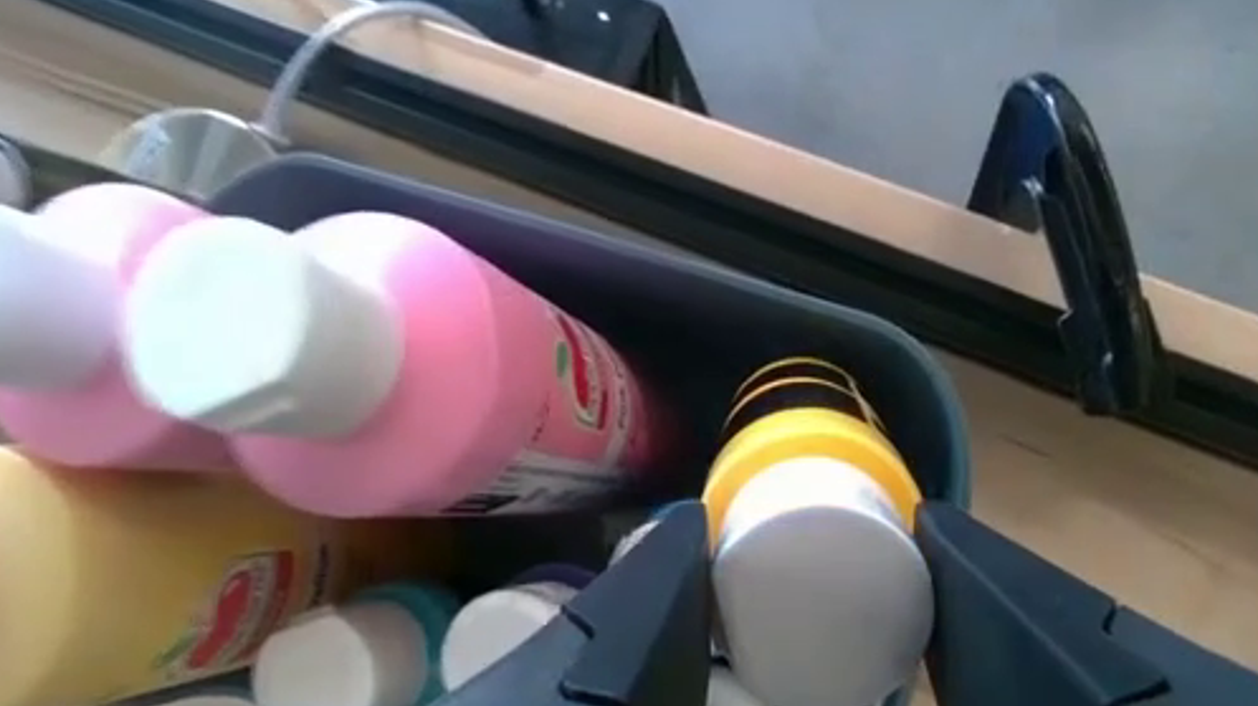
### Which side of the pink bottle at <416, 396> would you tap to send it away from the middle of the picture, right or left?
Right

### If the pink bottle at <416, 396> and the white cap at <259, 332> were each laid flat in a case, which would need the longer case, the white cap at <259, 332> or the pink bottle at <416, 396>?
The pink bottle

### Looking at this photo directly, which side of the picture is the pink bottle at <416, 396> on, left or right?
Left

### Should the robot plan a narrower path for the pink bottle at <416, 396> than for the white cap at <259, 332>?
No

